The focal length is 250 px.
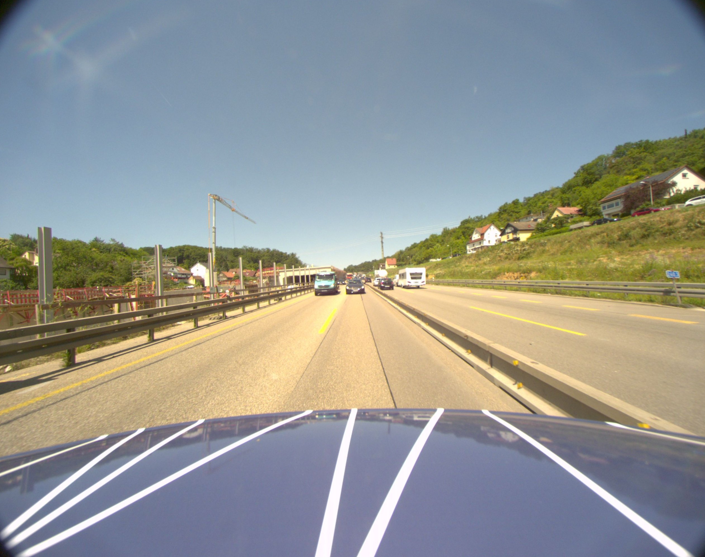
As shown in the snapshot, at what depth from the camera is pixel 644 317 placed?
843cm

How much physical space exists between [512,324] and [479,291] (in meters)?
15.8

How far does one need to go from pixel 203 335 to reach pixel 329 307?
730 cm

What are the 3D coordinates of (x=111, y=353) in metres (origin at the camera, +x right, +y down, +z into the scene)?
(-6.20, 1.93, 6.58)

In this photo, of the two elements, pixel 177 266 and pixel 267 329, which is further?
pixel 177 266

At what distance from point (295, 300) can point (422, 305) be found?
1098cm

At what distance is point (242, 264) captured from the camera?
78.4 feet

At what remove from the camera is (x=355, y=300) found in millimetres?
19123

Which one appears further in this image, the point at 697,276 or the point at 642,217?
the point at 642,217

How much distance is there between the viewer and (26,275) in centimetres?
6545

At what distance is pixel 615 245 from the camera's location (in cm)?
3473

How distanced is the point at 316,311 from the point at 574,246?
4789 cm

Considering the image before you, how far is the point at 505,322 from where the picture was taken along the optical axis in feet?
28.6

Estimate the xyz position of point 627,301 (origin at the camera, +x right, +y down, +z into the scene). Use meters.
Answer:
(12.95, 1.09, 11.90)

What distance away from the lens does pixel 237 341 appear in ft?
24.1

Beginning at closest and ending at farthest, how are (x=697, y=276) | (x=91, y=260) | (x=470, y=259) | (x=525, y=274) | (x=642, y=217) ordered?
(x=697, y=276), (x=525, y=274), (x=642, y=217), (x=470, y=259), (x=91, y=260)

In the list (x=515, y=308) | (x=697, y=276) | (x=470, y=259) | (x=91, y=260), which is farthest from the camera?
(x=91, y=260)

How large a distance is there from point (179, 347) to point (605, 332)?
11.5 m

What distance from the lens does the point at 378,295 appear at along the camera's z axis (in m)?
21.7

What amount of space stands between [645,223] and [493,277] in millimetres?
21957

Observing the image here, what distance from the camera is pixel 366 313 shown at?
466 inches

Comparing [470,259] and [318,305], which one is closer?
[318,305]

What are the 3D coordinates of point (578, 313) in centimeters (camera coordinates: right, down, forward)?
(879, 137, 980)
